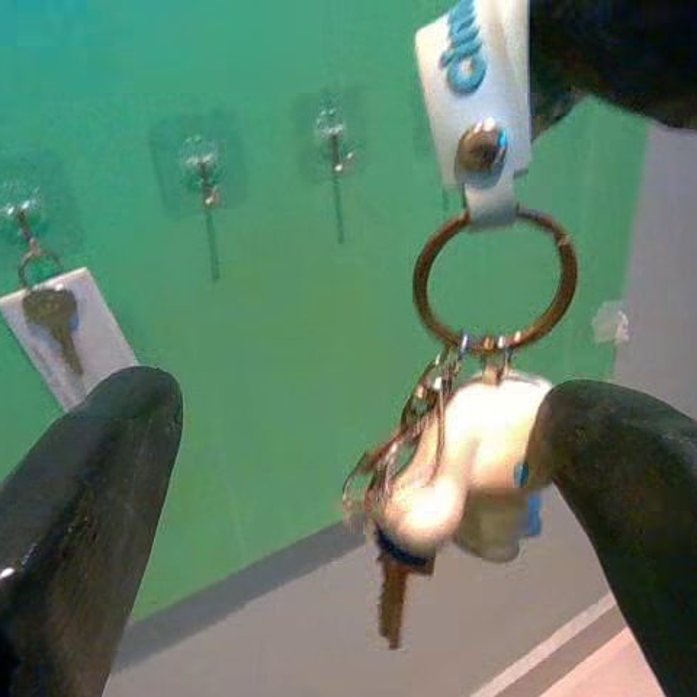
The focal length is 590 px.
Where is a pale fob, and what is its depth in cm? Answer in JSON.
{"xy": [459, 492], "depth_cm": 10.3}
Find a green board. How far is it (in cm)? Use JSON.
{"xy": [60, 112], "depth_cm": 29.1}
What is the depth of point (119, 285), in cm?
33.4
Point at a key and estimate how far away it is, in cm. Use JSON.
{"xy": [50, 308], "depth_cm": 30.9}
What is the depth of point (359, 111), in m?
0.376
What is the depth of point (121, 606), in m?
0.076
